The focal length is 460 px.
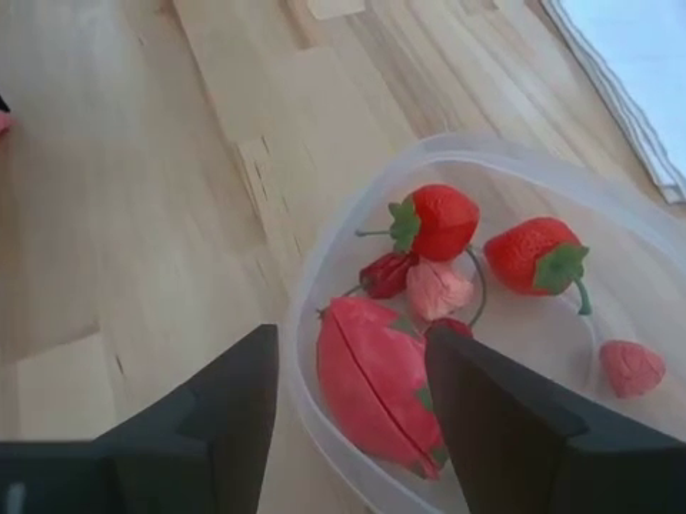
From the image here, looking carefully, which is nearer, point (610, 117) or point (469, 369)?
point (469, 369)

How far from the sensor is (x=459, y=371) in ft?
0.290

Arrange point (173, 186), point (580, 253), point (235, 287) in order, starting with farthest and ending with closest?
point (173, 186), point (235, 287), point (580, 253)

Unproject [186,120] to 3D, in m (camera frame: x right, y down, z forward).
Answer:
(-0.098, -0.085, 0.283)

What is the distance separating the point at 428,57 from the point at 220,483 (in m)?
0.323

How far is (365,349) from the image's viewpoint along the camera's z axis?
0.569 feet

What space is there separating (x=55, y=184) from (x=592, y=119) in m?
0.334

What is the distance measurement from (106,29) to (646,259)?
37.5cm

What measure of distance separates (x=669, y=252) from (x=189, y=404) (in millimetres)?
285

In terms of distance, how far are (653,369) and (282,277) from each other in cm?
17.3

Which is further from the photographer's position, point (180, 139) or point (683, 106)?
point (683, 106)

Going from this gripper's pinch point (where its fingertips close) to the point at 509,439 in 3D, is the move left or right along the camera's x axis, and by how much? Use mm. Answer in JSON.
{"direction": "right", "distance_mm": 22}

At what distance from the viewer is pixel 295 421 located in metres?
0.206

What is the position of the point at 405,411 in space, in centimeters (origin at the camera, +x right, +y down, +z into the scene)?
(2.2, 5.5, 16.6)

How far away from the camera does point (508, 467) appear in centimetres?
7.2

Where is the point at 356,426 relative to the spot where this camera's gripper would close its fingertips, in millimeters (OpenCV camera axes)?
(1, 42, 58)

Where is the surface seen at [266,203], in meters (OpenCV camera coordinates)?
(-0.043, -0.030, 0.259)

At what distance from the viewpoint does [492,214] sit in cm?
26.7

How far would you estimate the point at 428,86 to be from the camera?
1.022 ft

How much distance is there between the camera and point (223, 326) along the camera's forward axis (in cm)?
22.4

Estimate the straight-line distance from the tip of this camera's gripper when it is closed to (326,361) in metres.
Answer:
0.070

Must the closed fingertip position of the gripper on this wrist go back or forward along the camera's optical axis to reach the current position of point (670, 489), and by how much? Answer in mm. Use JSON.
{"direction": "back", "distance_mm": 65}

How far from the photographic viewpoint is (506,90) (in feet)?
1.034

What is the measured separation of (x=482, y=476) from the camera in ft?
0.265

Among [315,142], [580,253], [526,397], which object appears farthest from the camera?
[315,142]

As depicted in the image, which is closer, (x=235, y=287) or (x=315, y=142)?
(x=235, y=287)

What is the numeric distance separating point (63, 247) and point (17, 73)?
14.5cm
